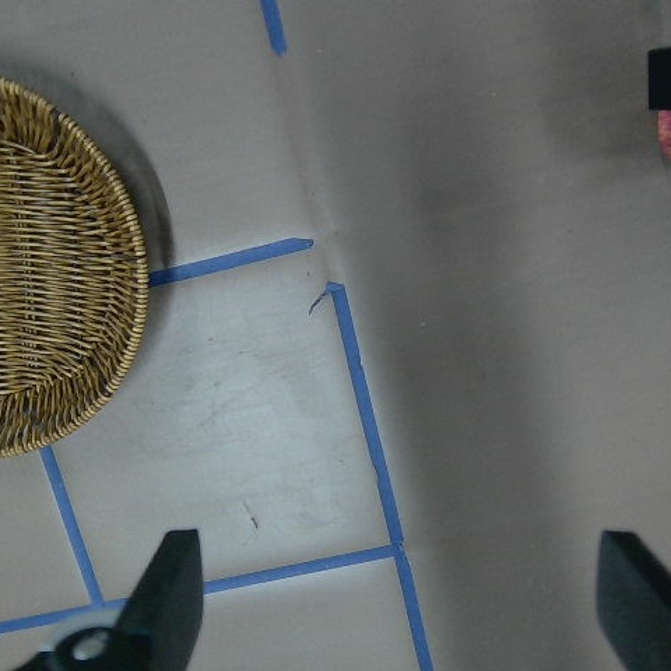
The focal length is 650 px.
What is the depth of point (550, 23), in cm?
40.4
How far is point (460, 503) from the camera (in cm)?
47.4
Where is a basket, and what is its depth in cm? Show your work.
Pixel: (13, 210)
Endpoints: (14, 84), (14, 453)
Size in the image = 453 - 84 = 369 px
Physical size ≈ 23.3 cm
Depth = focal length * physical size / size in the image = 650 * 23.3 / 369 = 41.0 cm
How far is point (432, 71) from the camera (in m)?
0.41
